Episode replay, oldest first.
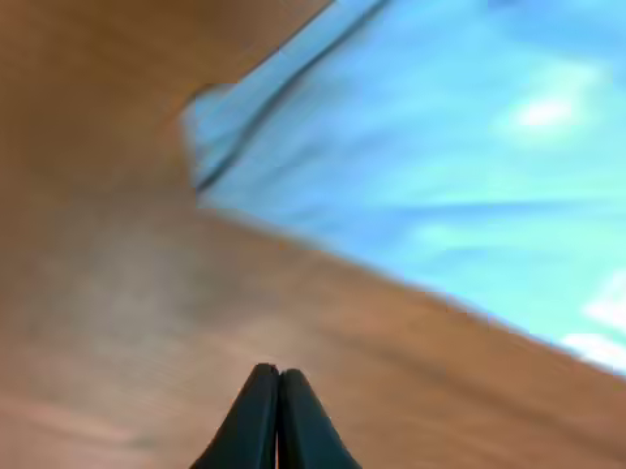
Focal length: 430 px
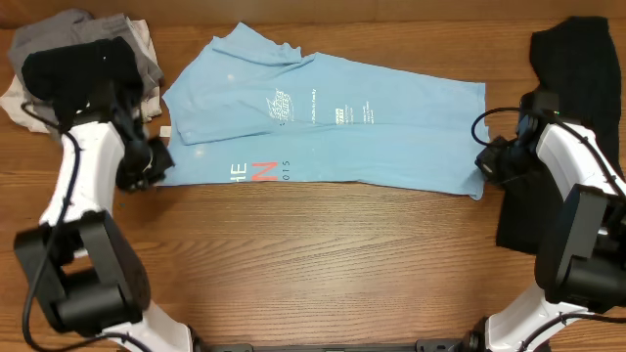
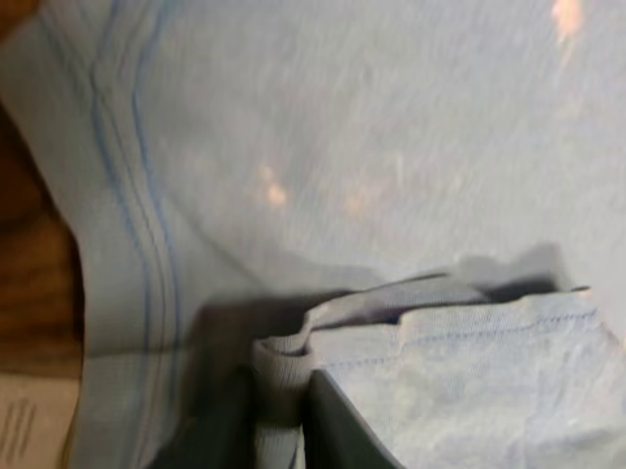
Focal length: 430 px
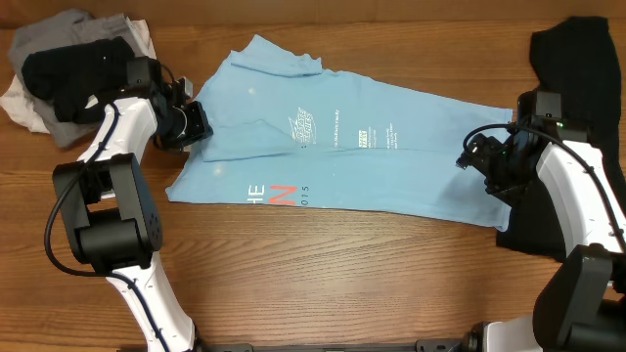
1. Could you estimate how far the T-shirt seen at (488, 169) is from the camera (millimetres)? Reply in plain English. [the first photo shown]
The estimated depth of the T-shirt seen at (488, 169) from the camera is 155 millimeters.
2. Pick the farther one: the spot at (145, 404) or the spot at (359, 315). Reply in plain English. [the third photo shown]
Measured from the camera, the farther of the spot at (145, 404) and the spot at (359, 315) is the spot at (359, 315).
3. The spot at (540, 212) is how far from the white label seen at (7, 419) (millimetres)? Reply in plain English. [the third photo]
Measured in 3D, the distance from the white label seen at (7, 419) to the spot at (540, 212) is 172 millimeters.
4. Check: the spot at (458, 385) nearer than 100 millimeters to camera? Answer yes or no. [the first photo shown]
no
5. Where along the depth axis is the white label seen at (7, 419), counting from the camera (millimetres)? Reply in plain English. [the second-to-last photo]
Relative to the camera, the white label seen at (7, 419) sits at a depth of 92 millimeters.
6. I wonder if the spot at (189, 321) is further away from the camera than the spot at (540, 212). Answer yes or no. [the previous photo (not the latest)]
no
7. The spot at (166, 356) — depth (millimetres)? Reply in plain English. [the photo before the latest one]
The depth of the spot at (166, 356) is 104 millimeters.
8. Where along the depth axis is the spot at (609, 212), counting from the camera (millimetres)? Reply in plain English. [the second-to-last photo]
The depth at the spot at (609, 212) is 173 millimeters.
